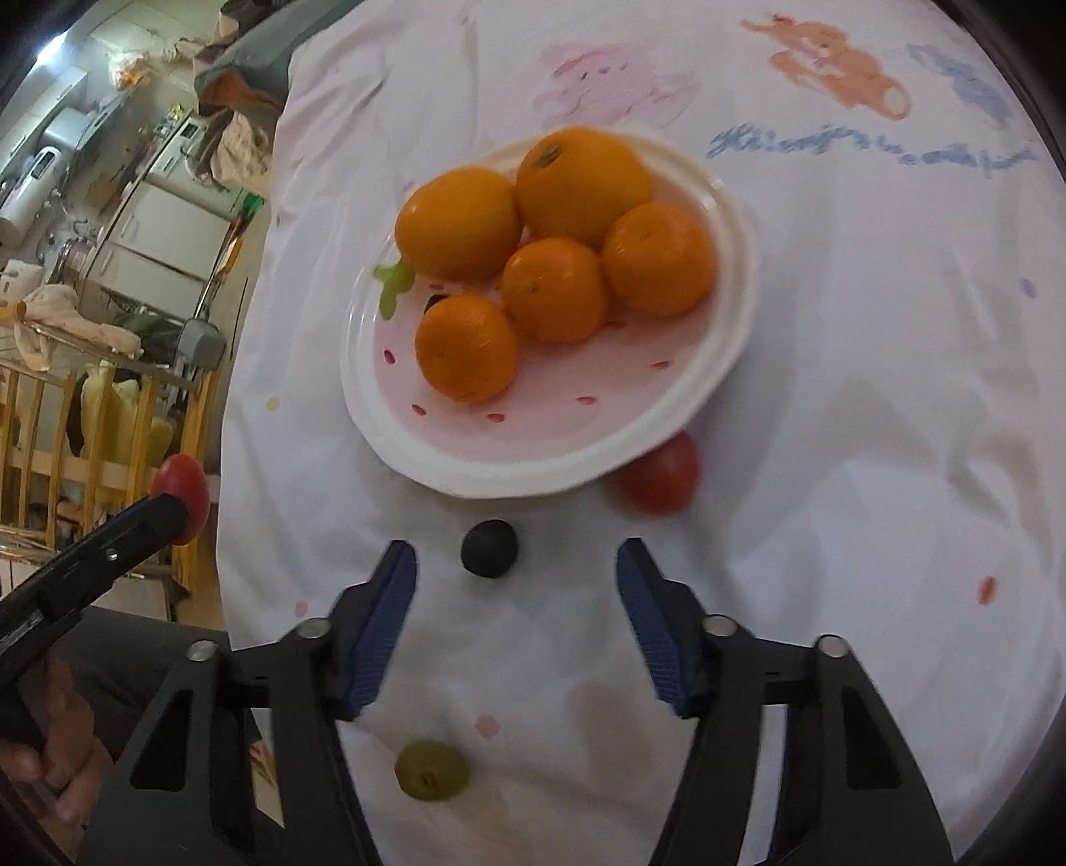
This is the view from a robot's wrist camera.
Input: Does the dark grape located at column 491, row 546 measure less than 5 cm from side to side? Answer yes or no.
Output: Yes
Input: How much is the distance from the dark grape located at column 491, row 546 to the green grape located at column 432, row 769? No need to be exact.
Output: ~10 cm
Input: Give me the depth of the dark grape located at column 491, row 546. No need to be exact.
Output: 15 cm.
